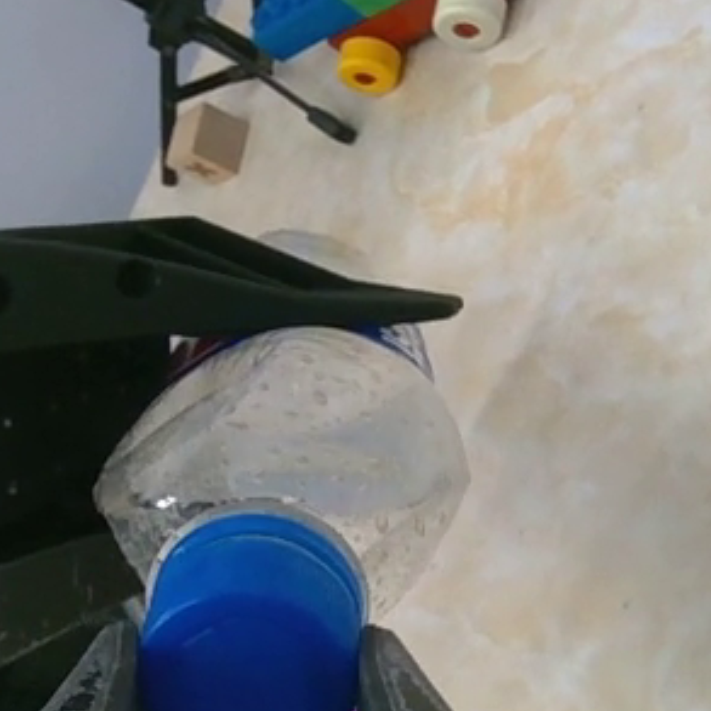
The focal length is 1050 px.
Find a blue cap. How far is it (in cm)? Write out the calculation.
Position in the image: (256, 605)
Edges: (145, 630), (357, 655)
Apparent size = sqrt((357 - 145)^2 + (655 - 630)^2) = 213 px
Real size: about 2.7 cm
Depth = focal length * real size / apparent size = 1050 * 2.7 / 213 = 13.3 cm
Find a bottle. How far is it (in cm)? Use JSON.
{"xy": [285, 471], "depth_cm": 19.0}
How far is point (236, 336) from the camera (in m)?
0.227
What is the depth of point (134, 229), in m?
0.248
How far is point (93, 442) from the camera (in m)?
0.236
